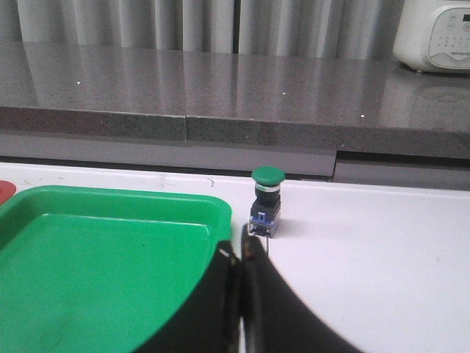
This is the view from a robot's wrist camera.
my fingertips and the green cap: how far apart? Give it in meters. Round it.
Answer: Distance is 0.29 m.
Which direction and how far sideways to align the fingertips with the green tray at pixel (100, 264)? Give it in meters. Round it.
Answer: 0.14 m to the left, more or less.
how far is the green tray in front of gripper along the direction its pointing
Give it in meters. Round it.
Answer: I'd say 0.21 m.
